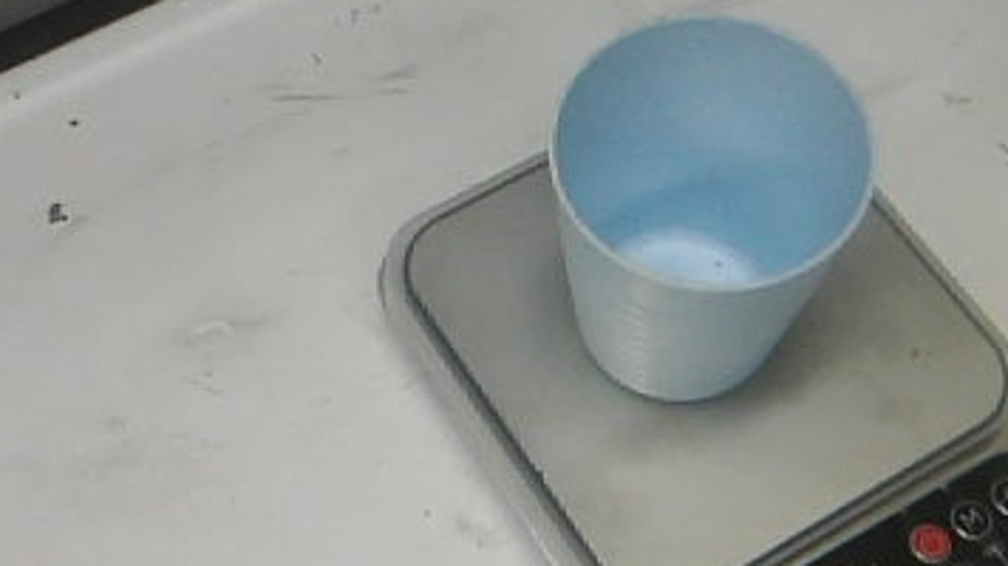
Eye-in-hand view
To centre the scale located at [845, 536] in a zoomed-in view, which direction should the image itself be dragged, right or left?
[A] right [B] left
[B] left
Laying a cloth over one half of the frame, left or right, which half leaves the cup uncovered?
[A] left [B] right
[A] left
